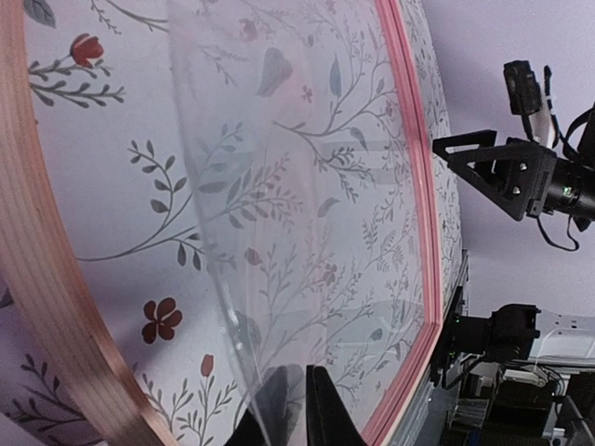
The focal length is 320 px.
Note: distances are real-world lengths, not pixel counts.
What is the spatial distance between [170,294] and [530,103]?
12.66 inches

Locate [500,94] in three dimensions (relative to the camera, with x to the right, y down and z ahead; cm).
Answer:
(36.7, -22.1, 45.3)

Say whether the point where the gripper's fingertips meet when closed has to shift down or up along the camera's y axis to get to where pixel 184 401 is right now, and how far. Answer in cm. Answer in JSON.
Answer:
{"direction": "down", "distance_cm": 1.9}

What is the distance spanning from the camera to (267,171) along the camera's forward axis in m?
0.140

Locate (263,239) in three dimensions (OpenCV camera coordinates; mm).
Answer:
(-14, 9, 138)

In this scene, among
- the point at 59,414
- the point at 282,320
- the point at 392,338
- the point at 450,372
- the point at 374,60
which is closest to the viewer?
the point at 59,414

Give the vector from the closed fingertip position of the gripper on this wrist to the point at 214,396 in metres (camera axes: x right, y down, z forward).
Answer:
(-0.034, 0.022, 0.021)

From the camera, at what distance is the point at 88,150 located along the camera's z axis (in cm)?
8.0

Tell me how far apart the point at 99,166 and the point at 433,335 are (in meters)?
0.367

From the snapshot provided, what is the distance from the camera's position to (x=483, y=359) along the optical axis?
406 millimetres

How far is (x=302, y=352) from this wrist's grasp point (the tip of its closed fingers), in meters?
0.069

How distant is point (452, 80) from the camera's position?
0.492m

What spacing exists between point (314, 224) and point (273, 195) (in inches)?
1.34

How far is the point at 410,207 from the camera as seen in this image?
29.4cm

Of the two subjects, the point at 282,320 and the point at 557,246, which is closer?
the point at 282,320

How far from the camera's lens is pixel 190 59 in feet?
0.349

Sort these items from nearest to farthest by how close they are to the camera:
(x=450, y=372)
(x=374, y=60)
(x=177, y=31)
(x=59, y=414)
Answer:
(x=59, y=414) → (x=177, y=31) → (x=374, y=60) → (x=450, y=372)

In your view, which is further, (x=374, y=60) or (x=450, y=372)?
(x=450, y=372)

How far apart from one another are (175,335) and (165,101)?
8.3 cm

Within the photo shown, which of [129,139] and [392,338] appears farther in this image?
[392,338]

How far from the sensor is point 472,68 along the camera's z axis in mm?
464

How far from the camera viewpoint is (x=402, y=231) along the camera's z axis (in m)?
0.274

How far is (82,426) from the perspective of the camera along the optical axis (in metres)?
0.071

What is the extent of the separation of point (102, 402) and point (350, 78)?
223 millimetres

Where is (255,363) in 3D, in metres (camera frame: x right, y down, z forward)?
(-0.018, 0.066, 0.133)

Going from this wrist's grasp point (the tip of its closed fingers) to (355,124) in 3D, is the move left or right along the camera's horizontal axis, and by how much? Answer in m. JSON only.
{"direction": "right", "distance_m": 0.041}

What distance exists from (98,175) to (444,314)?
504mm
